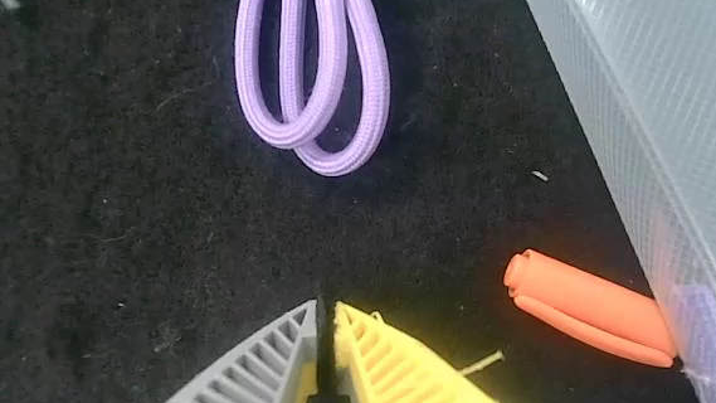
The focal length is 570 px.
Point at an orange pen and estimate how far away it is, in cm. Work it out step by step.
Position in the image: (585, 310)
Edges: (503, 274), (674, 343)
Span in pixels = sqrt((674 - 503)**2 + (343 - 274)**2) = 184 px
Actual span ~ 4.0 cm
Distance from the camera = focal length * actual span / span in pixels = 570 * 4.0 / 184 = 12.4 cm
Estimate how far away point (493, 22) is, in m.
0.141
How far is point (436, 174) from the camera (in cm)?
13.8
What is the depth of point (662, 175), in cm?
12.3
